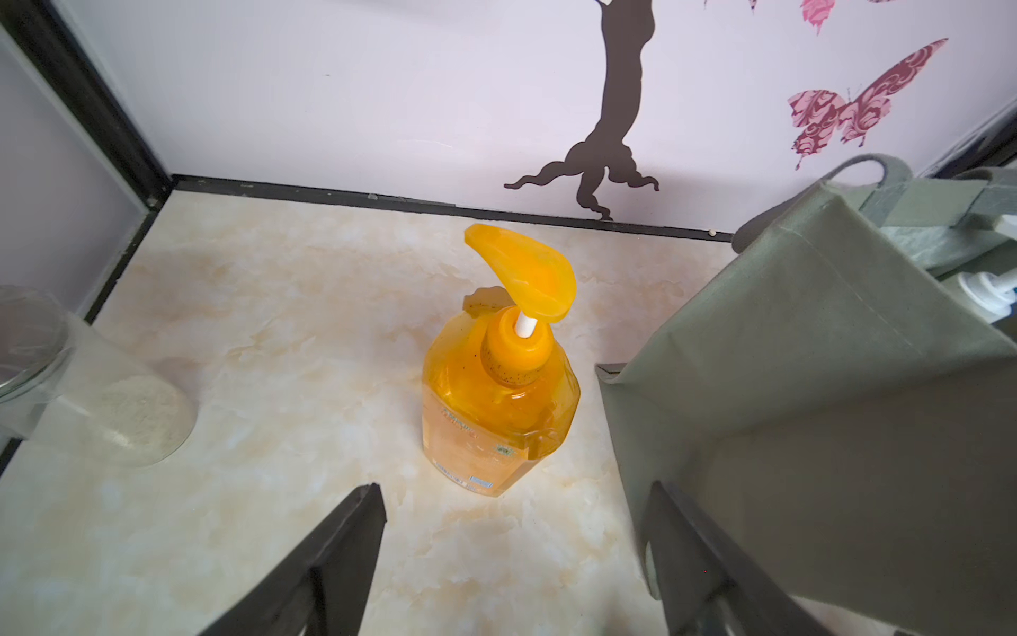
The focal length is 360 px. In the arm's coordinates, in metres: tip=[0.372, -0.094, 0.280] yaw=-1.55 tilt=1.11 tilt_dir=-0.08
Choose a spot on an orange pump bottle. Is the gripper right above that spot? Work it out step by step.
Orange pump bottle: pixel (498, 396)
Going straight down, the gripper lands at: (453, 559)
Error right in the image ≈ 0.006 m
Error up in the image ≈ 0.058 m
Image right, in the arm's axes = (cos(yaw), sin(yaw)) = (cos(-1.55), sin(-1.55)) = (0.021, -1.000)
Image up, in the arm's axes = (-sin(yaw), cos(yaw)) = (1.000, 0.021)
Move = error right × image right + error up × image up = 0.006 × (0.021, -1.000) + 0.058 × (1.000, 0.021) = (0.058, -0.005) m
Target = tip + move = (0.372, -0.094) + (0.058, -0.005) = (0.430, -0.099) m
Distance to move = √(0.058² + (-0.005)²) = 0.058 m
Lined up (within 0.02 m)? 0.058 ≥ 0.02, so no
